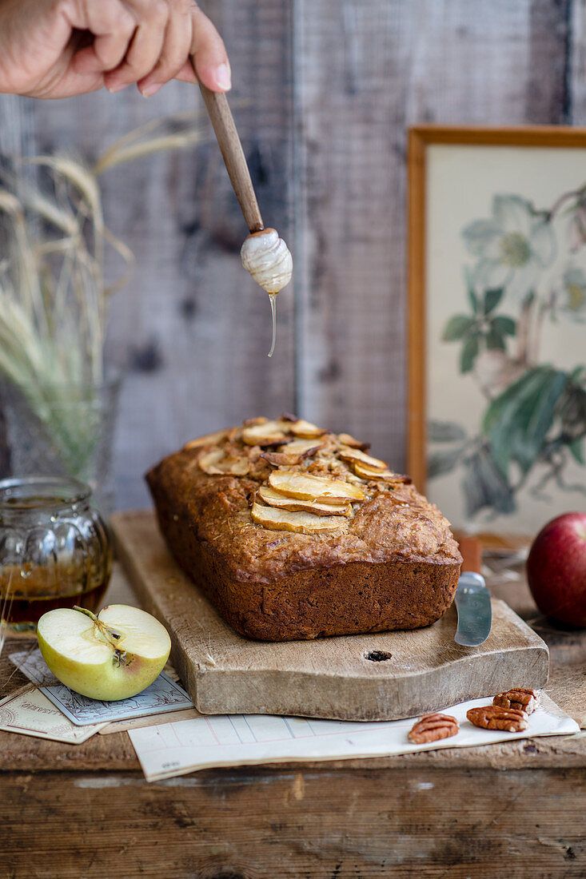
width across the halved apple seen at [104, 649] ... 6.9 cm
depth reading for the pecan nut seen at [498, 718] ... 65.7 cm
the caramelized apple slice on top seen at [296, 520] max extent ... 5.4 cm
length (the pecan nut seen at [498, 718]) ... 3.1 cm
real length of the paper card seen at [308, 740] ... 22.5 cm
breadth of the baked loaf cake seen at [304, 532] ... 12.4 cm
